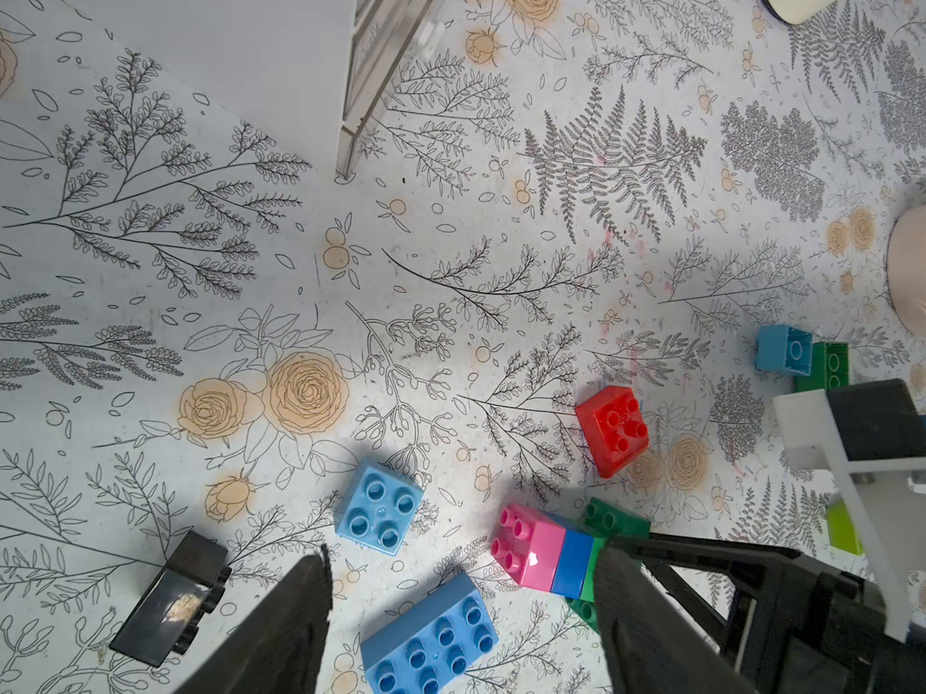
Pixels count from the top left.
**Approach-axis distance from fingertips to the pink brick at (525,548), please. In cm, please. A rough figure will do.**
8

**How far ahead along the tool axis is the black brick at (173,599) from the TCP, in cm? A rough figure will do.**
3

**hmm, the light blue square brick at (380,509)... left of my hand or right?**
left

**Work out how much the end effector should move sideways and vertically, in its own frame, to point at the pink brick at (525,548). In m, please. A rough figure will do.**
right: 0.04 / down: 0.09

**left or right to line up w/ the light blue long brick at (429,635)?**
left

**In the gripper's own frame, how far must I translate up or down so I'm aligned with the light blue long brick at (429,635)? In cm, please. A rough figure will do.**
down: 12

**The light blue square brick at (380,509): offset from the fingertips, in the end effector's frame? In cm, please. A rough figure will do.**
left: 4 / down: 6 / forward: 7

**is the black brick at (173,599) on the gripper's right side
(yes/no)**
no

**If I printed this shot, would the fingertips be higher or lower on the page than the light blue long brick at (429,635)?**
higher

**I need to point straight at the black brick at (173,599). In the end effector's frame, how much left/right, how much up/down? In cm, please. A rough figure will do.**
left: 11 / down: 6

